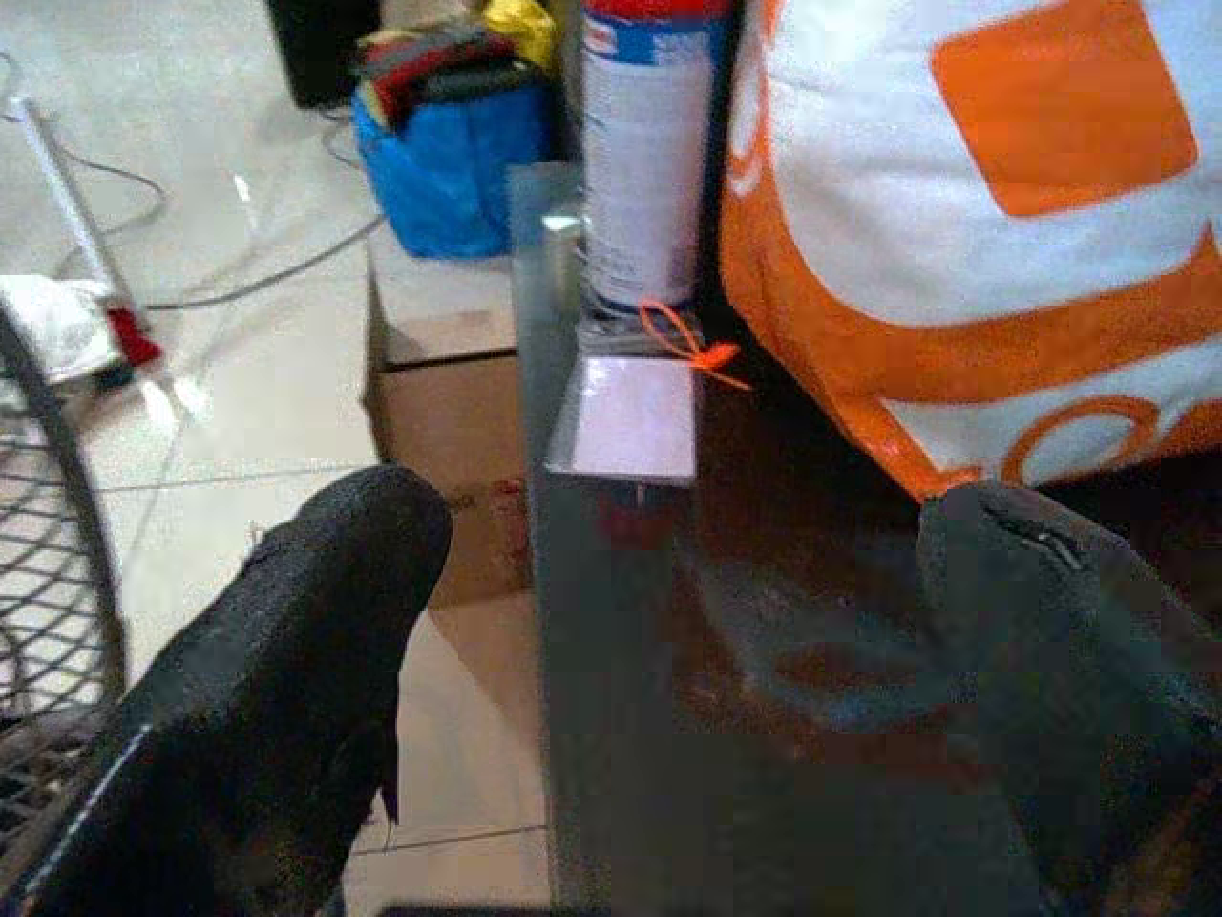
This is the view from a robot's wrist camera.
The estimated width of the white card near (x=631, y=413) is five centimetres.
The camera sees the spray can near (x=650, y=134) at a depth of thirty-four centimetres.
